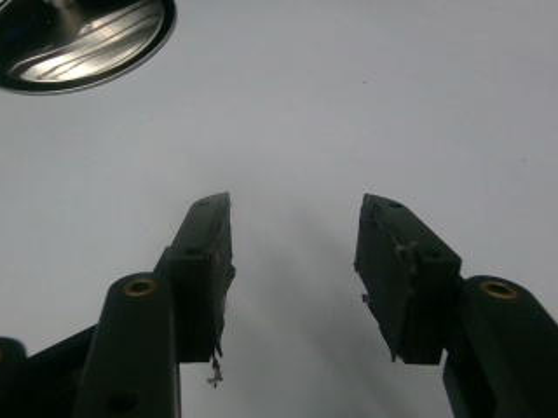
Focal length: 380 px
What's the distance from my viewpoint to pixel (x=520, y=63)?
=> approximately 24.6 centimetres
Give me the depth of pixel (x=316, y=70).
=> approximately 24.2 centimetres
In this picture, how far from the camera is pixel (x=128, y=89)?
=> approximately 23.3 centimetres
